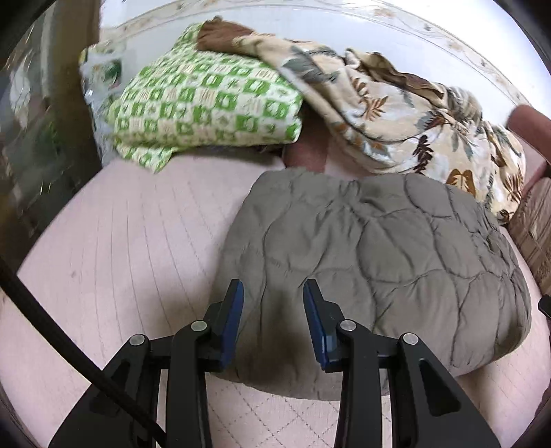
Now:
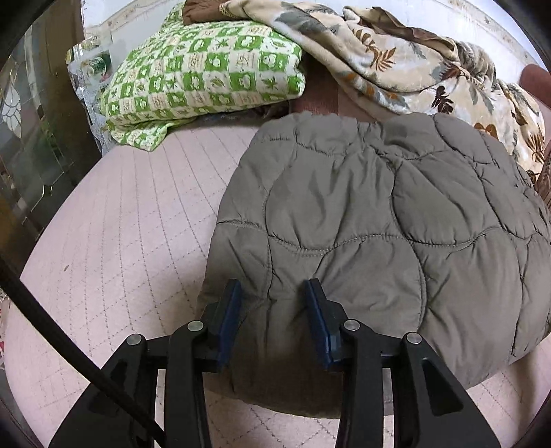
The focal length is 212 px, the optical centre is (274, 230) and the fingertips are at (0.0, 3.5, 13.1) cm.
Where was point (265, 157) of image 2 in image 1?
[265, 203]
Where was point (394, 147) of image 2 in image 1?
[366, 205]
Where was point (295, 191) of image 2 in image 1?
[288, 230]
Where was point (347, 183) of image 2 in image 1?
[327, 231]
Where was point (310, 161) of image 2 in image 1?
[300, 211]
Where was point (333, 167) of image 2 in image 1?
[317, 218]
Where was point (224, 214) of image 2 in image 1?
[230, 243]
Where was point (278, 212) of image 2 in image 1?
[273, 243]
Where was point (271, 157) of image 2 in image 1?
[270, 204]
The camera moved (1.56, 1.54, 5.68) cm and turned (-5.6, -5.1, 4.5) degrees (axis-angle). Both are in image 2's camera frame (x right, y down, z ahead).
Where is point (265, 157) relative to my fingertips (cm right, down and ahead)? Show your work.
Match in image 1: (265, 203)
Lens distortion: too large to triangulate
Depth by eye ≈ 17.5 cm
Right of the camera ≈ -0.8 cm
Down from the camera ≈ -6.2 cm
Offset = (right, down, depth) - fingertips = (-0.8, -6.2, 17.5) - (0.0, 3.5, 13.1) = (-0.8, -9.7, 4.4) cm
Is that point where the fingertips would close? no
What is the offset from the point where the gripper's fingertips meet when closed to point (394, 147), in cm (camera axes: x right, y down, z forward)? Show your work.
Match in image 1: (366, 205)
Lens distortion: too large to triangulate
Depth by eye ≈ 16.6 cm
Right of the camera ≈ 11.3 cm
Down from the camera ≈ -7.7 cm
Offset = (right, down, depth) - fingertips = (11.3, -7.7, 16.6) - (0.0, 3.5, 13.1) = (11.3, -11.2, 3.5) cm
Is that point where the fingertips would close? no
